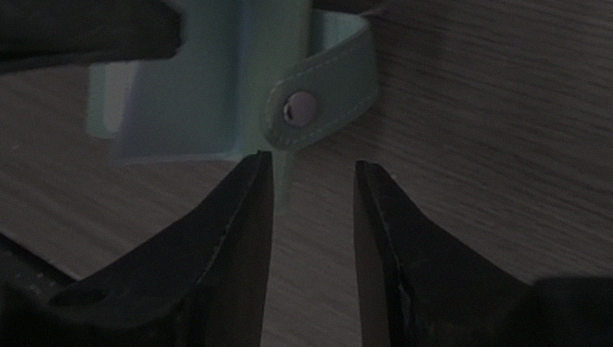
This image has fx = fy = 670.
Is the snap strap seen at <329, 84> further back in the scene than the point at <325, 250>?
no
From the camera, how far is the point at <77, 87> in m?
0.314 m
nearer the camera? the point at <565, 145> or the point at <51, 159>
the point at <565, 145>
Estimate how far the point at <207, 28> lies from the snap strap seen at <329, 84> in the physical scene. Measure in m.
0.046 m
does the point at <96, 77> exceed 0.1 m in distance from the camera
yes
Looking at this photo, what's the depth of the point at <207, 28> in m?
0.212 m
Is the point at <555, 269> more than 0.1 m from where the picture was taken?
yes
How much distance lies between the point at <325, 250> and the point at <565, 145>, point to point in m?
0.098 m
